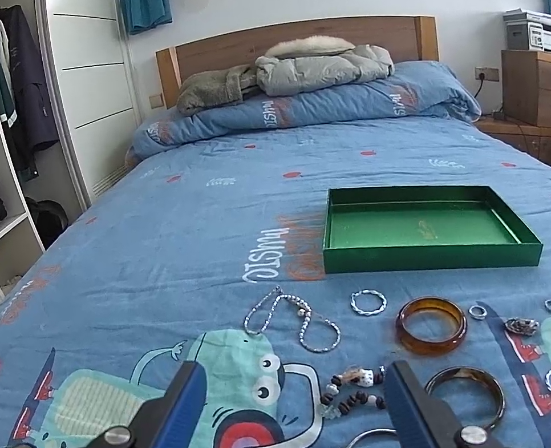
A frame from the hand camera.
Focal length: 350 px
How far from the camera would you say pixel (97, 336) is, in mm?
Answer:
409 mm
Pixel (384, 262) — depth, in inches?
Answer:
16.4 in
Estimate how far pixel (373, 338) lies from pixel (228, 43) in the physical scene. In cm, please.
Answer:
186.9 cm
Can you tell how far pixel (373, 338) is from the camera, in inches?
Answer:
13.0 in
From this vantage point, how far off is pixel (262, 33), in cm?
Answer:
173.2 cm
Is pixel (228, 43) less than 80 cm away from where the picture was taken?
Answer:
nope
